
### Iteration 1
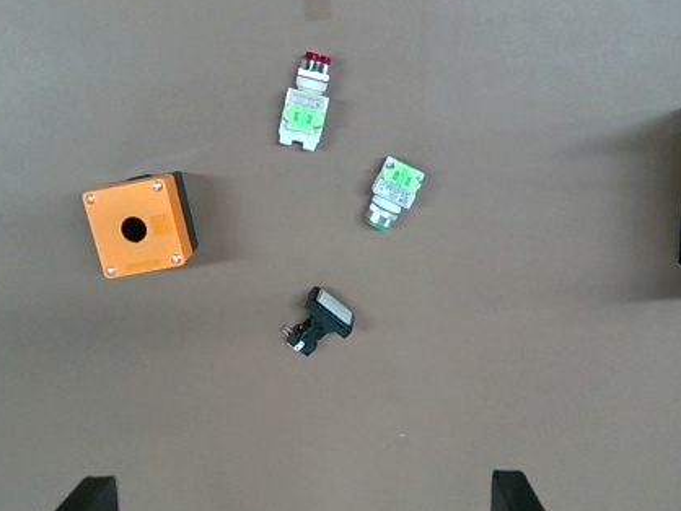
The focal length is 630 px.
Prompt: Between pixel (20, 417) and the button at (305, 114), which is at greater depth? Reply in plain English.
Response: Pixel (20, 417) is the more distant one.

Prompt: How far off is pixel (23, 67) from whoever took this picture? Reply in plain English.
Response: The depth is 56.3 centimetres.

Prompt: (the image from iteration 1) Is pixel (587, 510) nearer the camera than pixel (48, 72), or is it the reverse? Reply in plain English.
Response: That's pixel (48, 72).

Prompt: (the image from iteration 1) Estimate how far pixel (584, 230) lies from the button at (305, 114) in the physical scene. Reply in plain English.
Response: Just about 29.0 centimetres.


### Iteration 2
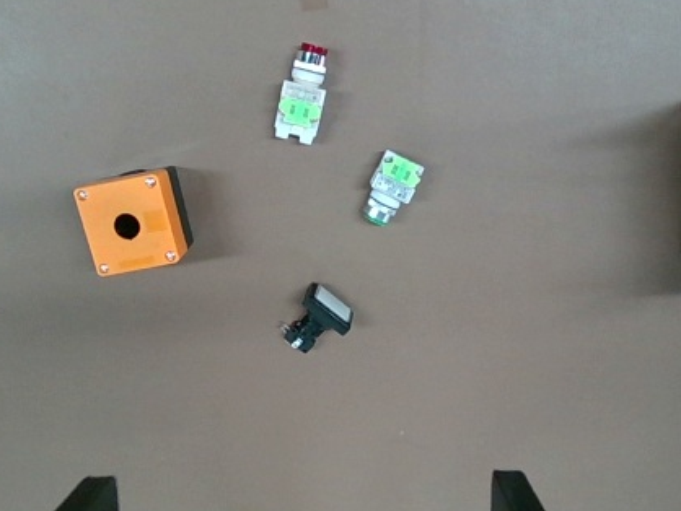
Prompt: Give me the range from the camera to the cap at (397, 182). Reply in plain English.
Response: Approximately 55.6 centimetres.

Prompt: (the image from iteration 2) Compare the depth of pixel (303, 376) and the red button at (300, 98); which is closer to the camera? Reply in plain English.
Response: the red button at (300, 98)


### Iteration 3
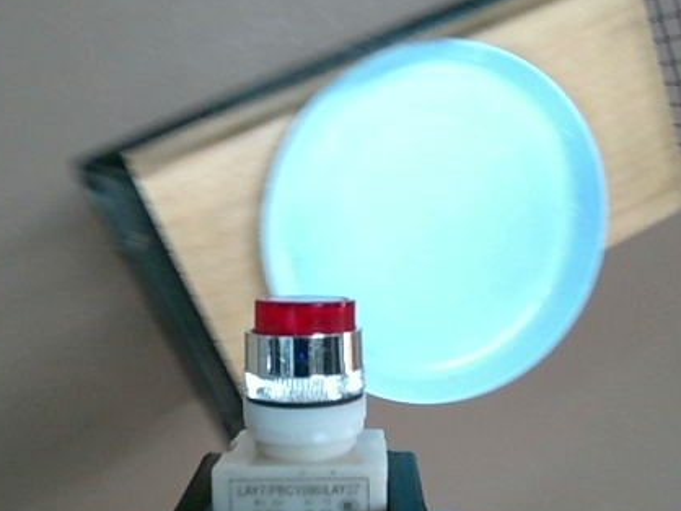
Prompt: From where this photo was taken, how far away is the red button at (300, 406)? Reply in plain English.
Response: That's 13.5 centimetres.


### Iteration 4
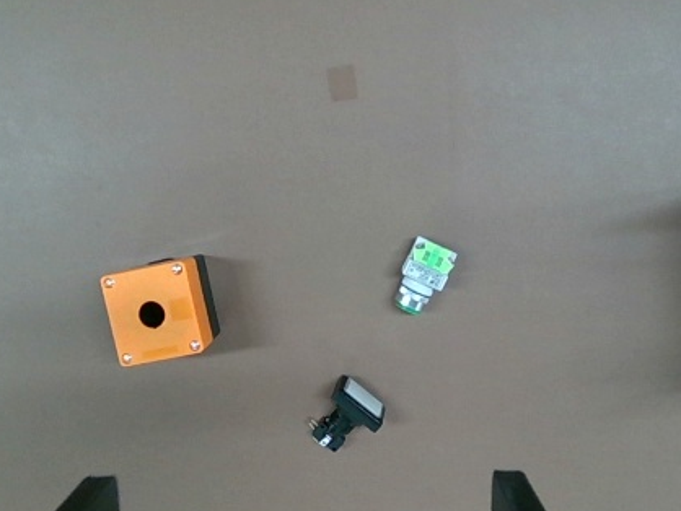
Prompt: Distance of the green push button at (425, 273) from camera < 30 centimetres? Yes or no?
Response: no

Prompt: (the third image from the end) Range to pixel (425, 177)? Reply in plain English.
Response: The camera is 58.2 centimetres from pixel (425, 177).

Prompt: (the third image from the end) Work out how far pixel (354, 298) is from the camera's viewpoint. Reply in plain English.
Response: 61.1 centimetres, roughly.

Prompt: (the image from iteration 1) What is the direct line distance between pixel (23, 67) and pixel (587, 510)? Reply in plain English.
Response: approx 72.1 centimetres

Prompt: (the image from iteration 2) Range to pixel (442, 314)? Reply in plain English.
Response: Pixel (442, 314) sits about 61.8 centimetres away.

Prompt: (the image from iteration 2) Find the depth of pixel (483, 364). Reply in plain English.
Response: The camera is 63.3 centimetres from pixel (483, 364).

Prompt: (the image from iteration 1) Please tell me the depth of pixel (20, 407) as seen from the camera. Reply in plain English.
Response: About 64.3 centimetres.

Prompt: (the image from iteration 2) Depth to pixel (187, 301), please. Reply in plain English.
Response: Looks like 61.0 centimetres.

